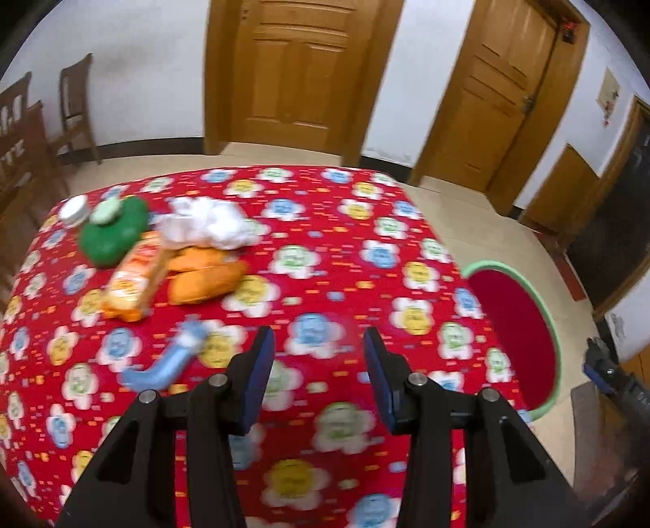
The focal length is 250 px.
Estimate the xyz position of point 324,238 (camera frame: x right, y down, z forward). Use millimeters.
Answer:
(2, -30, 248)

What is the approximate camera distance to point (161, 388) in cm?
12.4

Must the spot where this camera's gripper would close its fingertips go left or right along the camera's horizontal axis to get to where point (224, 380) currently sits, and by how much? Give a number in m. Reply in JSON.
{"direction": "left", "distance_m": 0.033}

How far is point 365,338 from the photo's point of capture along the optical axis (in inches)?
4.45

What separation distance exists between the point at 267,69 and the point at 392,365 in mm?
1645

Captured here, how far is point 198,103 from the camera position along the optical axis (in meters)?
1.10

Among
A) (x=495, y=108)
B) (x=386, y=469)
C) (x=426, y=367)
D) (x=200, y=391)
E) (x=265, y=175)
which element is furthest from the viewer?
(x=495, y=108)

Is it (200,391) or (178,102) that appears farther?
(178,102)

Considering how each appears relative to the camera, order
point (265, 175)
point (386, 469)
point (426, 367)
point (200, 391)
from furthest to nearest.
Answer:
point (265, 175) → point (426, 367) → point (386, 469) → point (200, 391)

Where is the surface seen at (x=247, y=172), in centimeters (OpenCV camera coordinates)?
(-9.8, -12.6, 29.9)

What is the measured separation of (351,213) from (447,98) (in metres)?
1.35

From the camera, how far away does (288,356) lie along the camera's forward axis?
16.7 cm

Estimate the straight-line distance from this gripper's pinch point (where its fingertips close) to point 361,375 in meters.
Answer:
0.06

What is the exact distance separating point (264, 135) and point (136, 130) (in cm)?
93.1

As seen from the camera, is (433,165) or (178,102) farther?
(433,165)

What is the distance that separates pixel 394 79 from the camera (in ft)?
3.27

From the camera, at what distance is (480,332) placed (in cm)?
20.3

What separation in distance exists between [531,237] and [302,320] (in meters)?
2.31

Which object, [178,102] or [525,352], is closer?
[525,352]

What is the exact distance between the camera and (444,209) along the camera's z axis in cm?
143.9

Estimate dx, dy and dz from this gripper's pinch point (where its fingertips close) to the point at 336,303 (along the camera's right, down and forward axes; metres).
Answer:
(0.012, -0.007, 0.072)

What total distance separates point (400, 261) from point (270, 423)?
189 mm

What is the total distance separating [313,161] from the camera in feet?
4.86

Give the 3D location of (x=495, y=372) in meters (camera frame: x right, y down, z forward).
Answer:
(0.161, 0.096, 0.177)

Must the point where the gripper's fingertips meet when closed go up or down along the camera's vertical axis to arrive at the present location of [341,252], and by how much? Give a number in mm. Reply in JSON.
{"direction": "up", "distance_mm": 51}

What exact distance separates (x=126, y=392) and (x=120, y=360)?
0.088 feet

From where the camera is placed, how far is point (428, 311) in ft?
0.69
